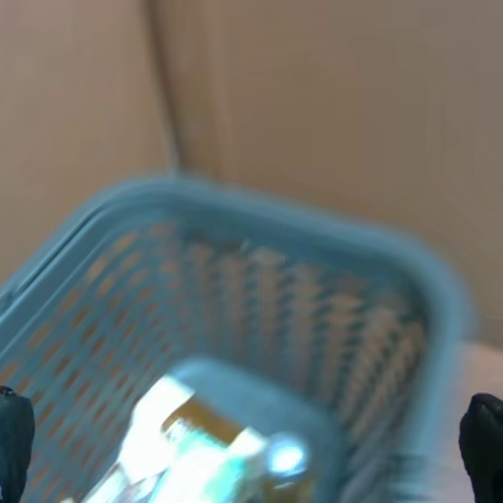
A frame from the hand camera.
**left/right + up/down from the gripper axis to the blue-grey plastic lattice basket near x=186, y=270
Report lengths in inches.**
2.1 inches left and 5.5 inches down.

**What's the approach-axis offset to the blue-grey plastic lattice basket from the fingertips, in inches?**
Approximately 12.6 inches.

